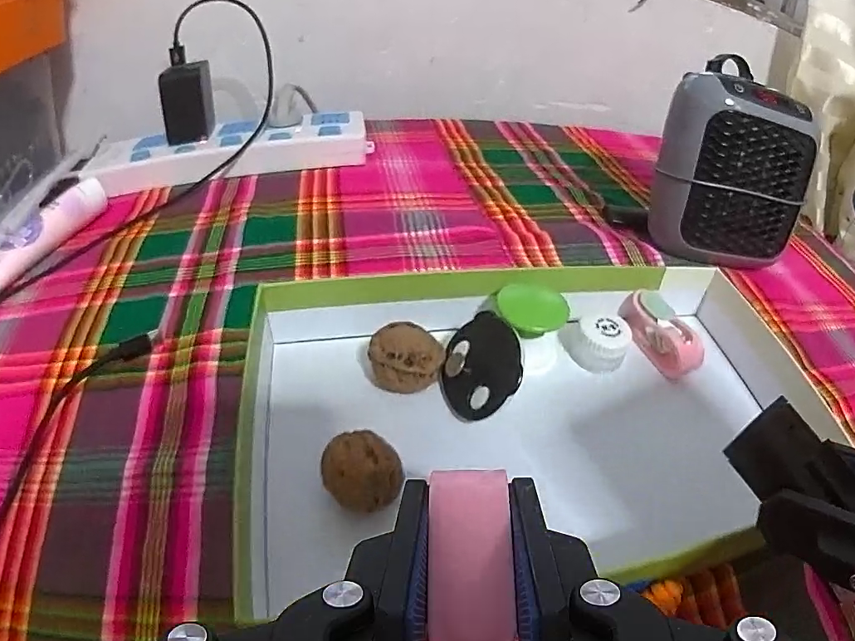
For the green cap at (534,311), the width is 3.2 cm.
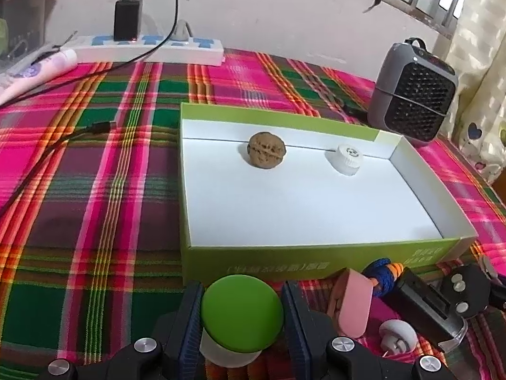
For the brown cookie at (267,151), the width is 3.1 cm.
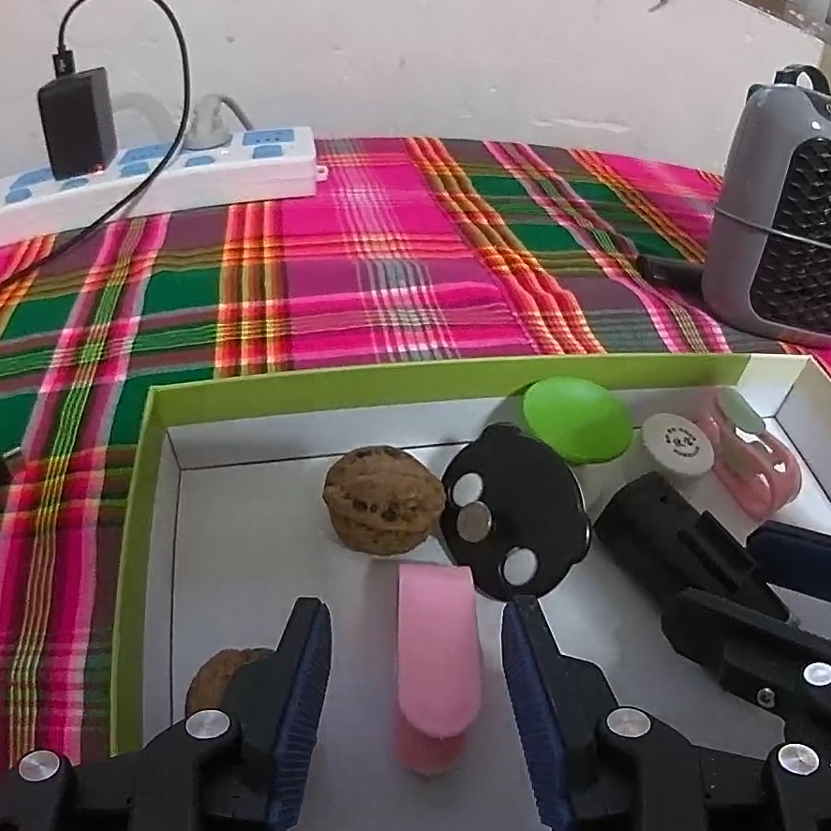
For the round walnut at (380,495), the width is 3.0 cm.
